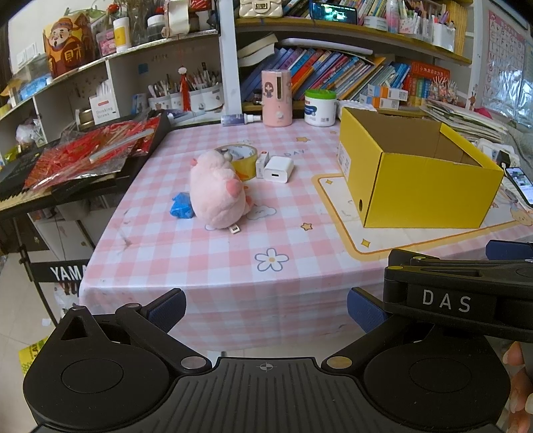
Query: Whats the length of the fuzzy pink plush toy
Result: around 11 cm
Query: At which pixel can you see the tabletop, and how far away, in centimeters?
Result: (233, 266), 29 cm
